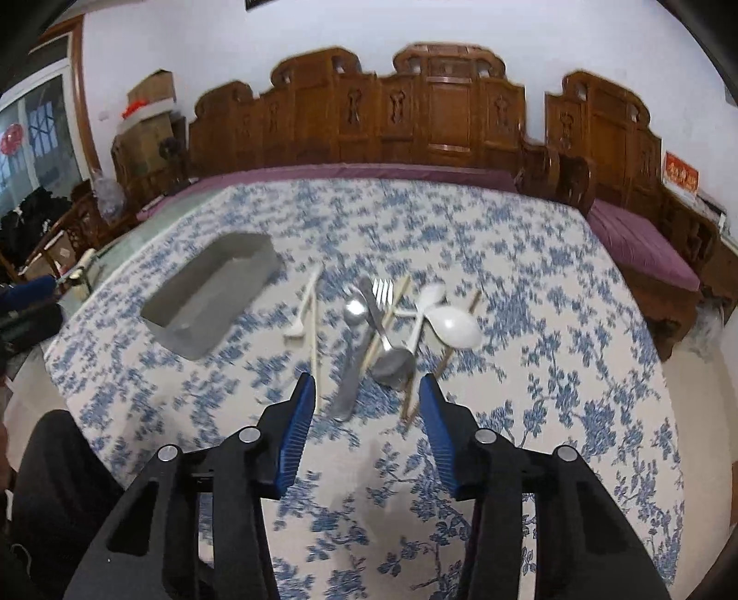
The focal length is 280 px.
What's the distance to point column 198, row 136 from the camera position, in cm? around 144.4 cm
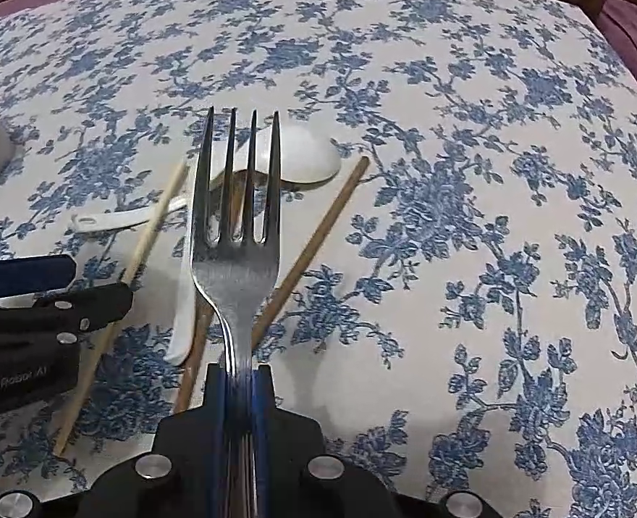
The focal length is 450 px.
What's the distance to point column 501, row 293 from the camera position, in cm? around 21.5 cm
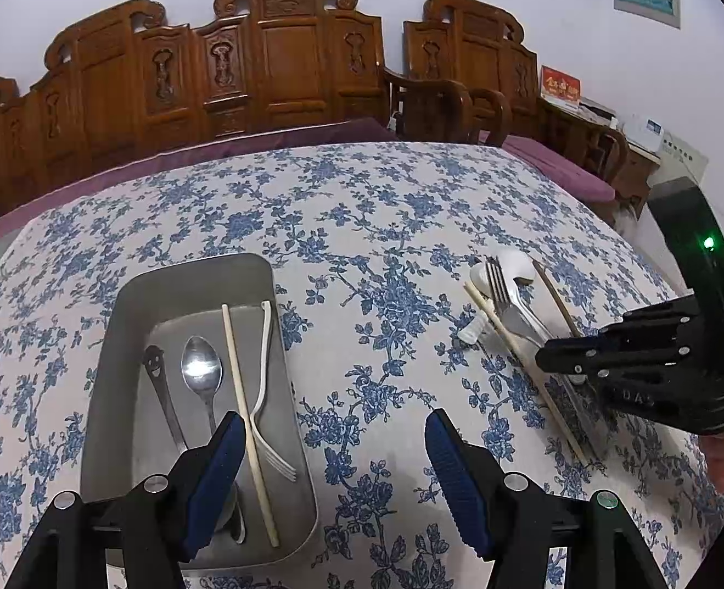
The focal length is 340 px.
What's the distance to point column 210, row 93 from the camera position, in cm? around 95.6 cm
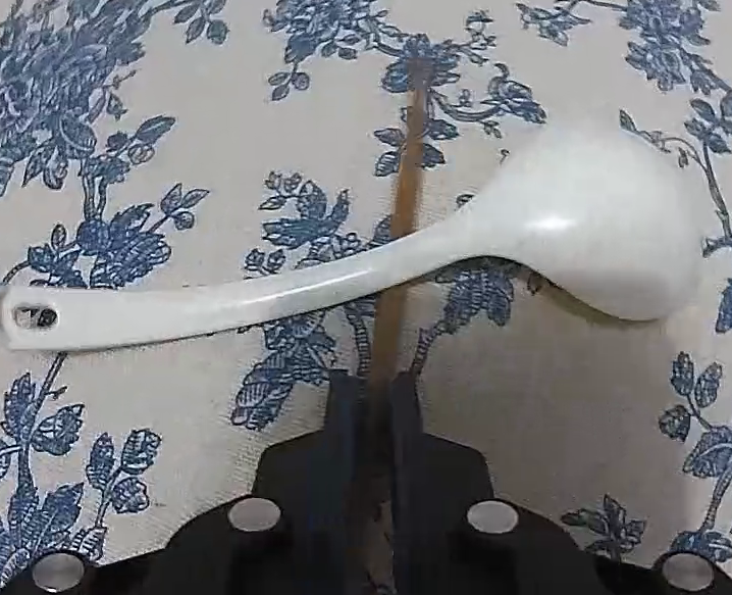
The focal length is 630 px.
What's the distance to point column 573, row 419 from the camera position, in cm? around 13.1 cm
